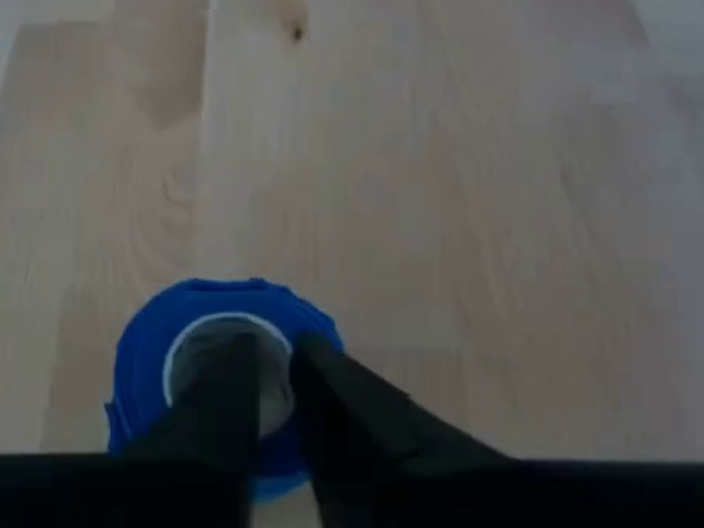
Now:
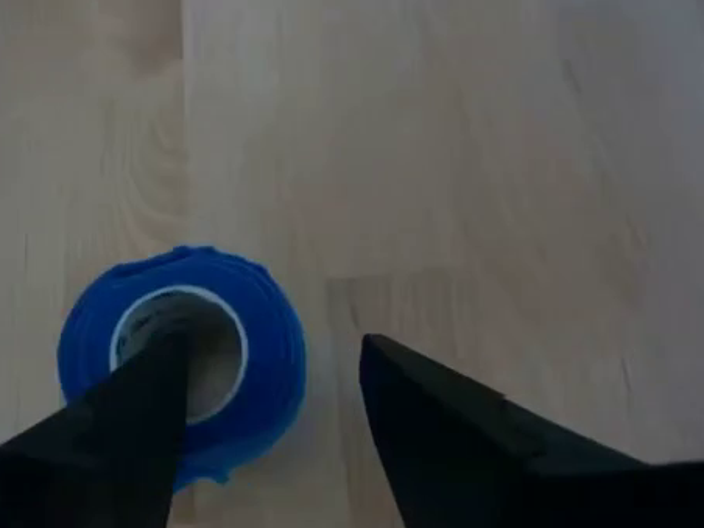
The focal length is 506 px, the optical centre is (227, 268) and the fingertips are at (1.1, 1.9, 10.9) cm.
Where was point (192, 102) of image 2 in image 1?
[205, 159]
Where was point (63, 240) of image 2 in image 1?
[63, 278]
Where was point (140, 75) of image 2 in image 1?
[156, 127]
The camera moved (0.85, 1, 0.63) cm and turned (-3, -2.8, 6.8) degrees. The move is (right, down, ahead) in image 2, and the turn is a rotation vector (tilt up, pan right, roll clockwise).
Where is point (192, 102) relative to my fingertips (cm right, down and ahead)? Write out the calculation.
In image 1: (205, 159)
Lens distortion: small
Without the rotation = (205, 159) rotated by (3, 2.8, -6.8) degrees = (215, 133)
Shift in y = 133 − 102 = 31 px
Pixels from centre = 133 − 268 = -135 px
Depth = (focal length × move down − pixels from centre × move ahead) / shift = (506 × 1 − (-135) × 0.63) / 31 = (506 − (-85.05)) / 31 = 591.05 / 31 = 19.1 cm
Right of the camera = (x − centre x) × depth / focal length = (192 − 227) × 19.1 / 506 = -1.3 cm
Down from the camera = (y − centre y) × depth / focal length = (102 − 268) × 19.1 / 506 = -6.3 cm
Offset = (right, down, depth) − fingertips = (-1.3, -6.3, 19.1) − (1.1, 1.9, 10.9) = (-2.4, -8.2, 8.2) cm
If I closed now, would that point be between the fingertips? no
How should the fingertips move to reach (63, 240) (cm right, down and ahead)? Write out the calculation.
In image 1: (63, 278)
Lens distortion: small
Without the rotation = (63, 278) rotated by (3, 2.8, -6.8) degrees = (91, 269)
Shift in y = 269 − 240 = 29 px
Pixels from centre = 269 − 268 = 1 px
Depth = (focal length × move down − pixels from centre × move ahead) / shift = (506 × 1 − 1 × 0.63) / 29 = (506 − 0.63) / 29 = 505.37 / 29 = 17.4 cm
Right of the camera = (x − centre x) × depth / focal length = (63 − 227) × 17.4 / 506 = -5.6 cm
Down from the camera = (y − centre y) × depth / focal length = (240 − 268) × 17.4 / 506 = -1.0 cm
Offset = (right, down, depth) − fingertips = (-5.6, -1.0, 17.4) − (1.1, 1.9, 10.9) = (-6.7, -2.9, 6.5) cm
If I closed now, would that point be between the fingertips? no
